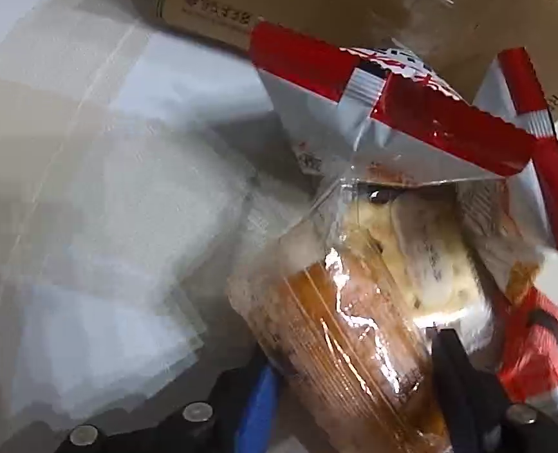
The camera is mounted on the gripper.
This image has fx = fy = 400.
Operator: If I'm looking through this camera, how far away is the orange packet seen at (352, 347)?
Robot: 10.4 cm.
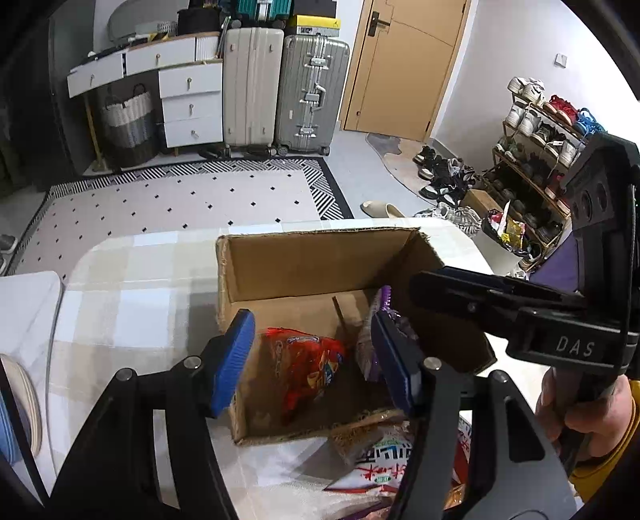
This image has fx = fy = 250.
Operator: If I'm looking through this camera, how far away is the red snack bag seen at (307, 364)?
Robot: 19.0 cm.
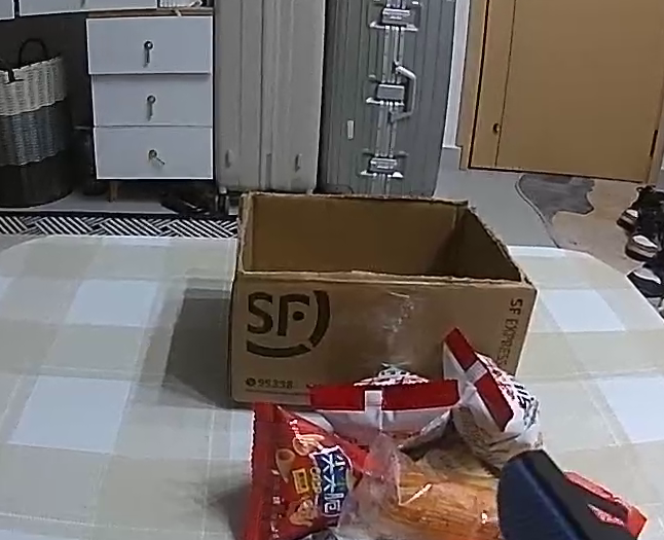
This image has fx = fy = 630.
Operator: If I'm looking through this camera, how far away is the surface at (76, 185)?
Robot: 231.7 cm.
